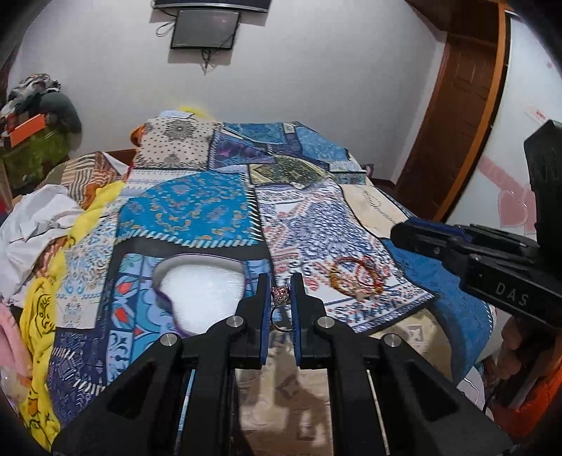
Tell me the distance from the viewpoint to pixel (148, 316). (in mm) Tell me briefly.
Pixel (148, 316) has a depth from the camera of 176 mm.
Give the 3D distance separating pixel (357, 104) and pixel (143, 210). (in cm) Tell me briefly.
The 3D distance between pixel (357, 104) and pixel (143, 210) comes to 178.2 cm.
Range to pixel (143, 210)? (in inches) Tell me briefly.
From the lens, pixel (143, 210) is about 10.6 in away.
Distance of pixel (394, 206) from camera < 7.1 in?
No.
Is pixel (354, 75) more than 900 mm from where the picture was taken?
Yes.
